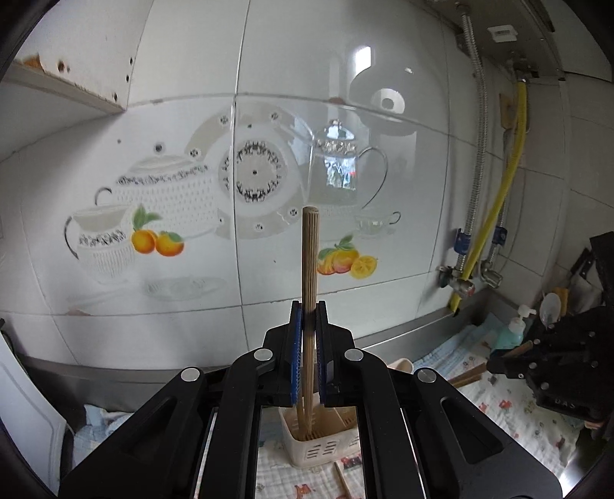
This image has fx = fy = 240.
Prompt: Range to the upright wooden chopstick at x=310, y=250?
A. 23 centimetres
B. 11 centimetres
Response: B

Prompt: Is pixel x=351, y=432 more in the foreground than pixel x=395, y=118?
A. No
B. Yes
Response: B

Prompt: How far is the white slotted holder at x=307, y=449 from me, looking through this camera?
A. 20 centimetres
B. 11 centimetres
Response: A

